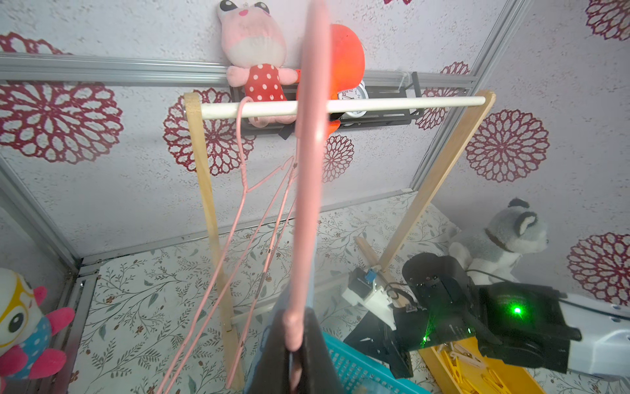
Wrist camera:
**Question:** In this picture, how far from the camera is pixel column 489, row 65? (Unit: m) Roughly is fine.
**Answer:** Along the camera's viewing axis, pixel column 489, row 65 is 0.67 m out.

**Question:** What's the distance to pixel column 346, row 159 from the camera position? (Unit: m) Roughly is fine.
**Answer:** Pixel column 346, row 159 is at a depth of 0.73 m.

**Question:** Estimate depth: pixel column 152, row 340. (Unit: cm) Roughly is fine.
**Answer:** The z-distance from the camera to pixel column 152, row 340 is 44 cm.

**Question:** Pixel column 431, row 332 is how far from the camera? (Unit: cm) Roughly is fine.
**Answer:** Seen from the camera, pixel column 431, row 332 lies at a depth of 31 cm.

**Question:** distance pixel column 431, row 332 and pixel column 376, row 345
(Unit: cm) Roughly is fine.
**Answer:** The direct distance between pixel column 431, row 332 and pixel column 376, row 345 works out to 9 cm.

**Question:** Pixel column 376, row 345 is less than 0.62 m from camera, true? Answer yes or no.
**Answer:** yes

